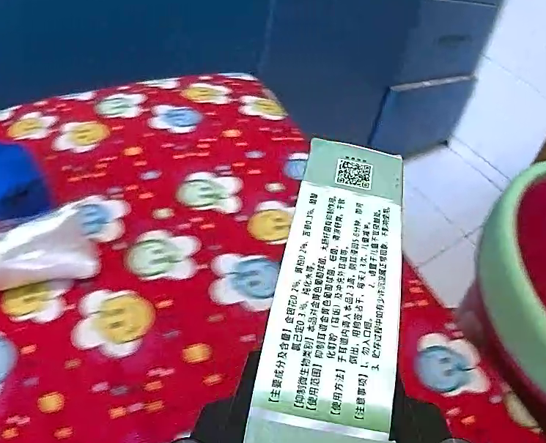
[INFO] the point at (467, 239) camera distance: 111 cm
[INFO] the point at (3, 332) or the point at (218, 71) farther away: The point at (218, 71)
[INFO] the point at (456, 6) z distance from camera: 94 cm
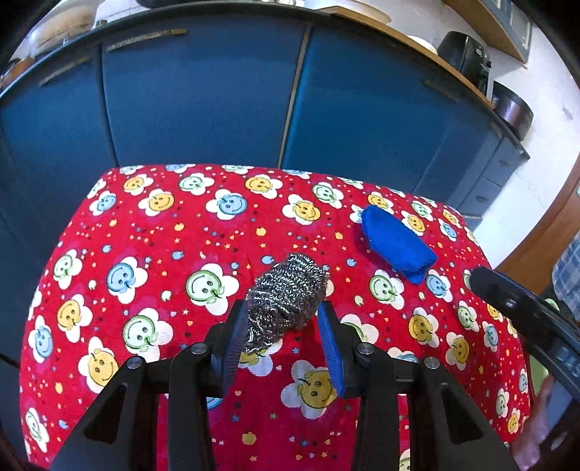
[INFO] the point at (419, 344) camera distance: 15 cm
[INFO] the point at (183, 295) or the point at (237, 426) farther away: The point at (183, 295)
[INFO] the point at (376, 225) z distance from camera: 18 cm
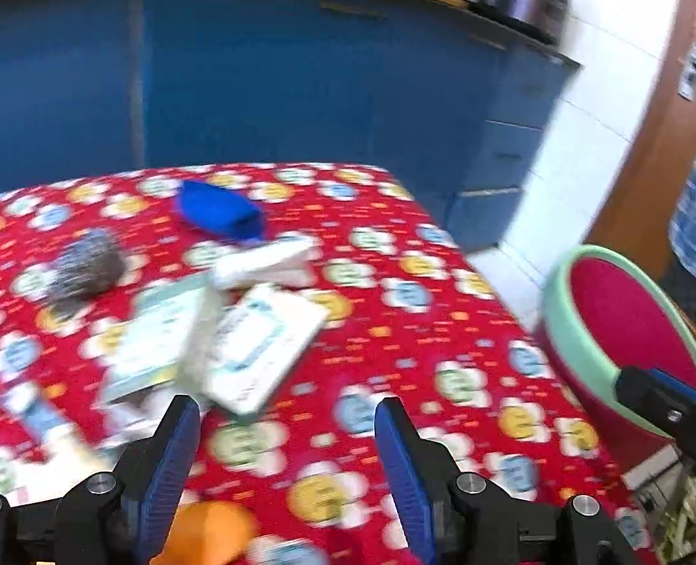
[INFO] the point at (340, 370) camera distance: 25 cm
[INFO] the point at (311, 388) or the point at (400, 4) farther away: The point at (400, 4)
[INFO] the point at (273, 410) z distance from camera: 22 cm
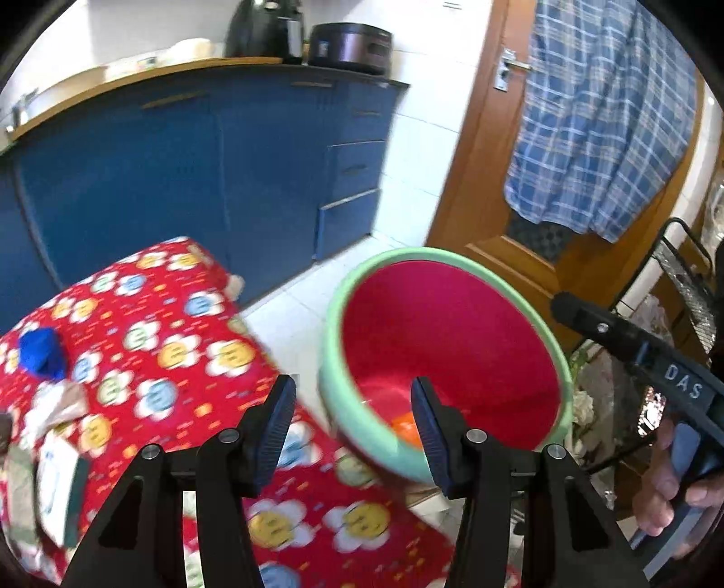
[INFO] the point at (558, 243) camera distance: 83 cm
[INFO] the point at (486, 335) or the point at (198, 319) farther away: The point at (486, 335)
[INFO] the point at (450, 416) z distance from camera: 9 cm
